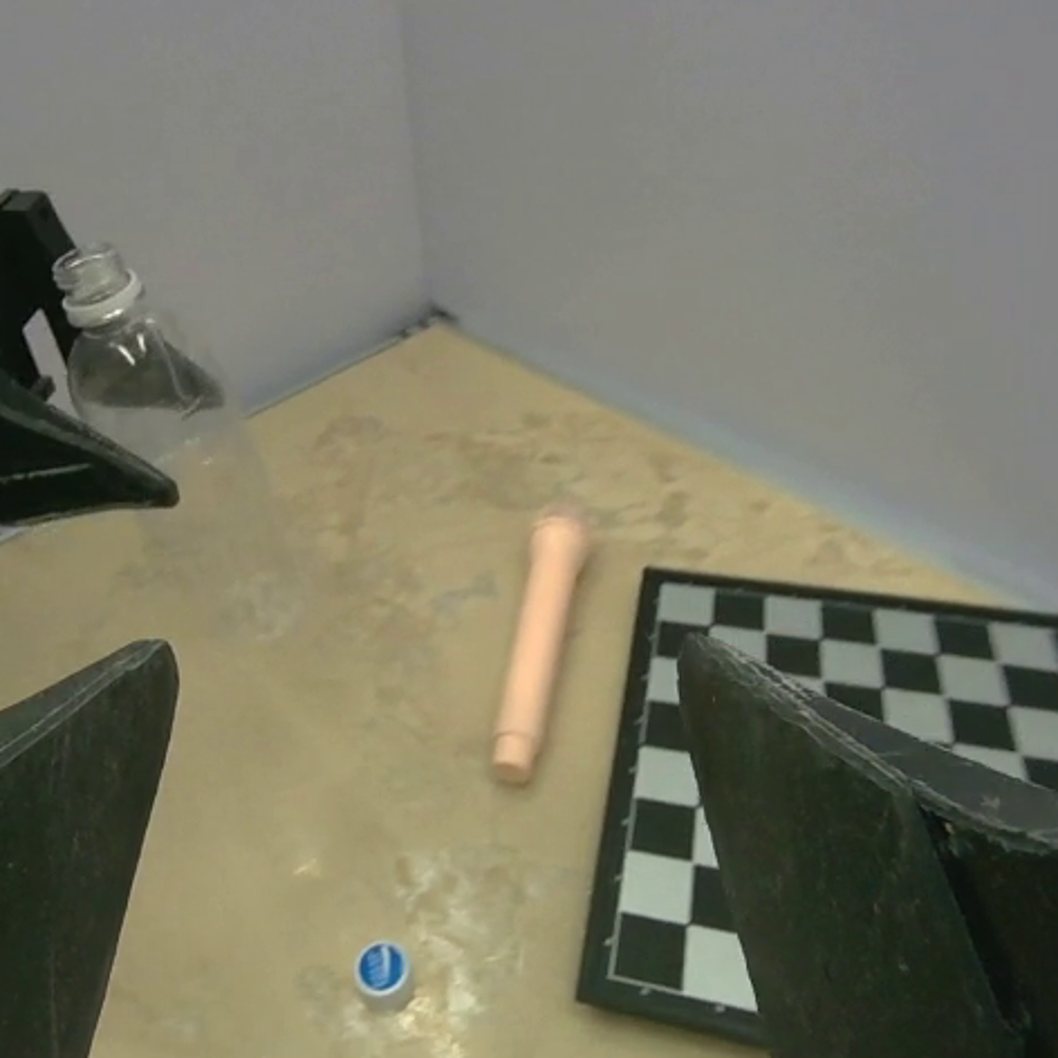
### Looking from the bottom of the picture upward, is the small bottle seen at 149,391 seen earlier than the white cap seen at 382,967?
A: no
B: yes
A: no

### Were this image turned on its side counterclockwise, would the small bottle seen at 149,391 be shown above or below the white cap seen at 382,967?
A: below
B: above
A: below

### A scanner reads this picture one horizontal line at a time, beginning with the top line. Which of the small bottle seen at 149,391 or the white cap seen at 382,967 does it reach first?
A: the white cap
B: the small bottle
B: the small bottle

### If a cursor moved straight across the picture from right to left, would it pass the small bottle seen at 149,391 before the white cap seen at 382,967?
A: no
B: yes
A: no

